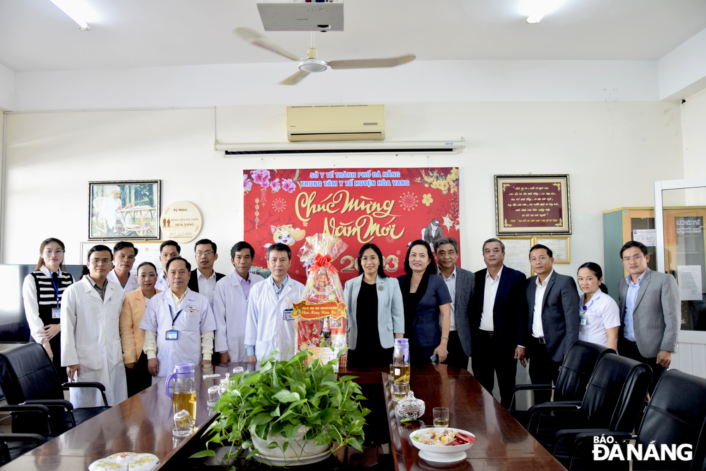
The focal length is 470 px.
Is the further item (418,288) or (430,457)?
(418,288)

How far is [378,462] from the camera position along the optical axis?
1549mm

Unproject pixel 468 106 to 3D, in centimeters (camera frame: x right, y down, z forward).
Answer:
(113, -126, 454)

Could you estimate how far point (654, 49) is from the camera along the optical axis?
432 centimetres

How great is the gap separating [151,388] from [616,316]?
10.1ft

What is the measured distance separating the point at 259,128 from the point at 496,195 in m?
2.37

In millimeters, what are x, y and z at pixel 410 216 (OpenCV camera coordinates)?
(551, -185, 4445)

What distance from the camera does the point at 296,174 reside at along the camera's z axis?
4.49m

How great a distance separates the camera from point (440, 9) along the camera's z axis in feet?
11.8

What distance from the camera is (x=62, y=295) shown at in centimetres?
334

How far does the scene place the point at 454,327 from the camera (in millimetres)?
3828

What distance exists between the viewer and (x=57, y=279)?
3676 mm

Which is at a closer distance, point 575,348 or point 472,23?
point 575,348

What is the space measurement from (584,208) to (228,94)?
143 inches

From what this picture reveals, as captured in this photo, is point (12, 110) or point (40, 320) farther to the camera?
point (12, 110)

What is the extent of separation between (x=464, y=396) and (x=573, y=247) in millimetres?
2789

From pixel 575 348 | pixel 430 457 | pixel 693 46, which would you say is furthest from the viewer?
pixel 693 46

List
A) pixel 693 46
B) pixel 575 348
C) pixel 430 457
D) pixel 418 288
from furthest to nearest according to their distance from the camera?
pixel 693 46, pixel 418 288, pixel 575 348, pixel 430 457

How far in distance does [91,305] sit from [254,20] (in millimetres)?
2508

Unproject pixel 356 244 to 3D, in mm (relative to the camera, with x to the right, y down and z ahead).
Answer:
(29, 88, 4465)

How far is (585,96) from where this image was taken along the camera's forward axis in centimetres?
454

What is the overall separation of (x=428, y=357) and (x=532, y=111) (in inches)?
105

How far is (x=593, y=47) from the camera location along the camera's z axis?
169 inches
